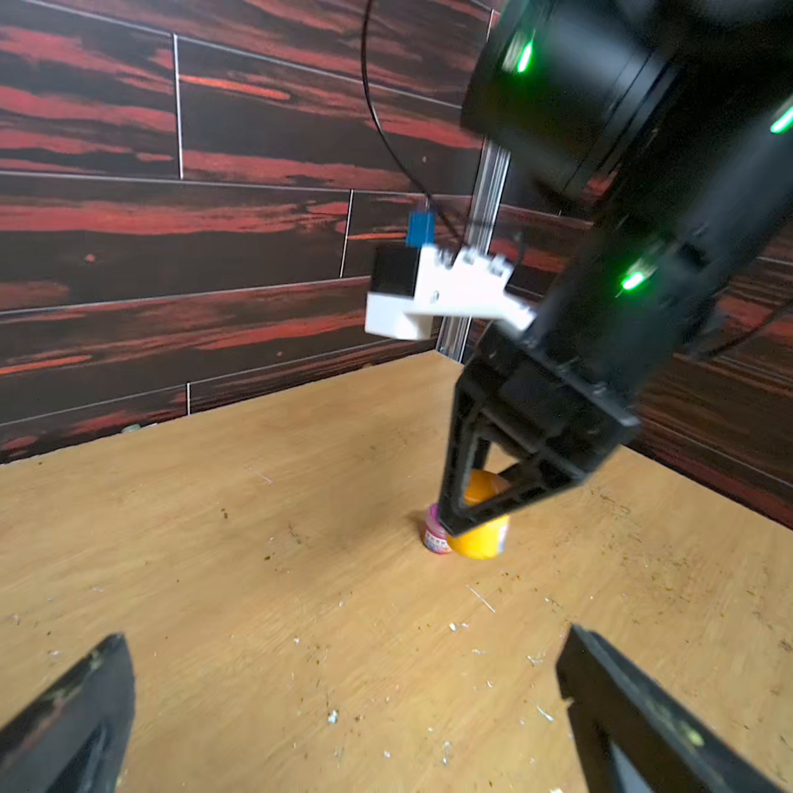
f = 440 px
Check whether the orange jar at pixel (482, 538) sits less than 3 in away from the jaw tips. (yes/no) no
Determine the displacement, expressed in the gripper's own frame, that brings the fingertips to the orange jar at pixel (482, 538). 2.8 in to the right, 2.9 in down, 4.4 in forward
